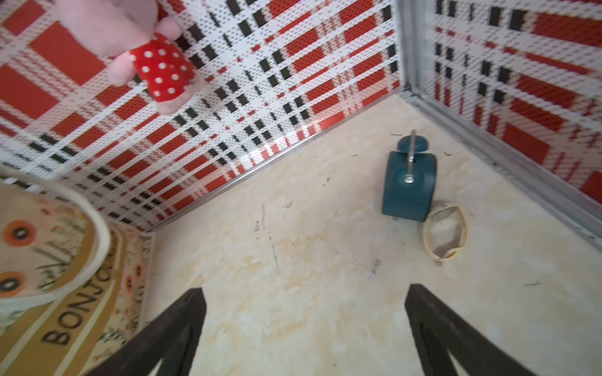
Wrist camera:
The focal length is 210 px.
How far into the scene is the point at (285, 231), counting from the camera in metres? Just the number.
0.381
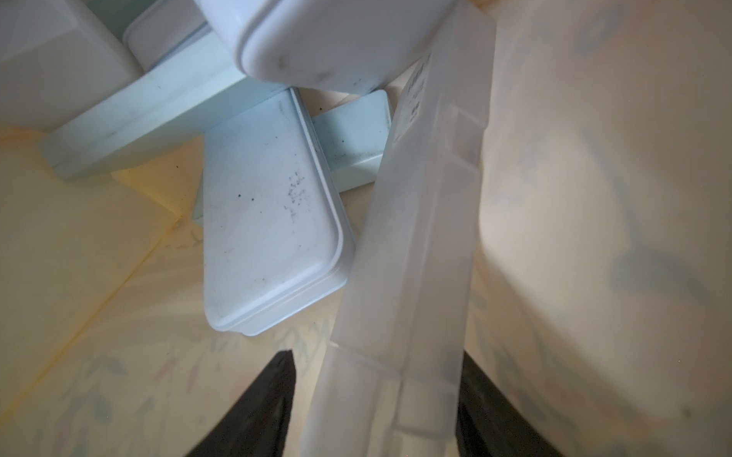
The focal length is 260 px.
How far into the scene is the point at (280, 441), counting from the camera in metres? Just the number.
0.094
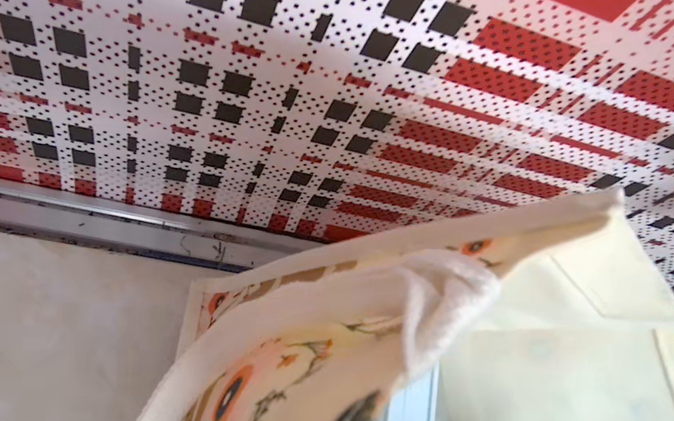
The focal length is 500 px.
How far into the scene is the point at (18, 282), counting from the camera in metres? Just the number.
0.393
